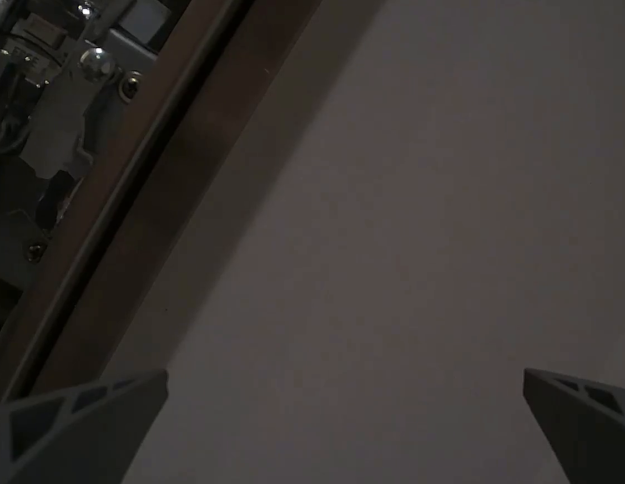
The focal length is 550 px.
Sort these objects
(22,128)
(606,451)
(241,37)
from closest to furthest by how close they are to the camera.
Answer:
(606,451), (22,128), (241,37)

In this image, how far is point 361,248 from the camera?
0.864ft

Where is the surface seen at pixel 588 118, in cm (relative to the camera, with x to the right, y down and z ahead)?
(14.8, -6.7, 27.6)

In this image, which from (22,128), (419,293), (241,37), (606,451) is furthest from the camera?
(419,293)

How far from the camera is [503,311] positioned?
285 millimetres

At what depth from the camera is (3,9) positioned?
0.174 metres

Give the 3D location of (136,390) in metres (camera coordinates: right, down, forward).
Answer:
(-0.033, 0.028, 0.102)

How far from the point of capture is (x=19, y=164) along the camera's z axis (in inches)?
7.17

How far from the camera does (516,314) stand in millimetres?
287

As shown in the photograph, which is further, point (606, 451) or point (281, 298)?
point (281, 298)

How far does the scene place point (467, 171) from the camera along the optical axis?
0.267 metres

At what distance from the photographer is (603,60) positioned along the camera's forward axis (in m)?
0.272

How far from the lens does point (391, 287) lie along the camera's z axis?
0.270m

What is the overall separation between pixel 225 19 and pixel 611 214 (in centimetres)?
23.1

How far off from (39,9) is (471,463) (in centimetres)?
30.1

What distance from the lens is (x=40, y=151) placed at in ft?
0.600

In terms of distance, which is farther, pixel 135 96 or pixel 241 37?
pixel 241 37

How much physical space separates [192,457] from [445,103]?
8.47 inches

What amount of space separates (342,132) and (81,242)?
126mm

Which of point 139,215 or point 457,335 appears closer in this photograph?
point 139,215

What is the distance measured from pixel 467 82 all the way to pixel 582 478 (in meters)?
0.210

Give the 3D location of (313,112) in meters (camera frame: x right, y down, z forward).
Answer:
(0.000, -0.060, 0.248)

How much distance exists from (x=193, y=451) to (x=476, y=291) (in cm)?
16.5
